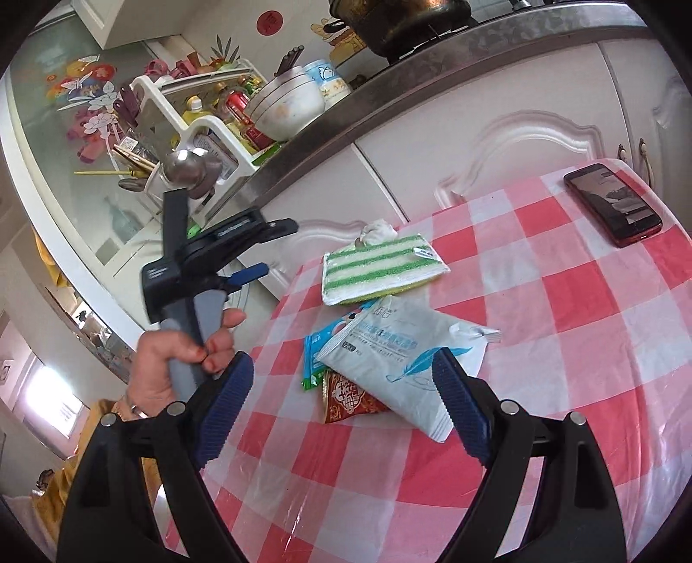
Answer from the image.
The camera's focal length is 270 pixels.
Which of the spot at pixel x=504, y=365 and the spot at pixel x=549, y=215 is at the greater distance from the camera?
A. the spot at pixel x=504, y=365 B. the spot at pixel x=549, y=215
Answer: B.
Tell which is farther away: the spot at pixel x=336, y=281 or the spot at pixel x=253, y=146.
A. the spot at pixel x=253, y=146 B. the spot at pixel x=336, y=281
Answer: A.
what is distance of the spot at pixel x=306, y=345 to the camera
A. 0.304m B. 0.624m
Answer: A.
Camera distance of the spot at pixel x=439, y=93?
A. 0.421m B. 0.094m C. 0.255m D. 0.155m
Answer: C.
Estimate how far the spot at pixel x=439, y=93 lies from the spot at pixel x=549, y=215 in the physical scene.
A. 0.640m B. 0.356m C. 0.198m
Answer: C.
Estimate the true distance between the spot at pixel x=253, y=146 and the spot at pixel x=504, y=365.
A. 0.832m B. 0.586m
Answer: B.
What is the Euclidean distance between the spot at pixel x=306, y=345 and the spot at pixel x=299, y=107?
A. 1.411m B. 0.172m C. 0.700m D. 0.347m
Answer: D.
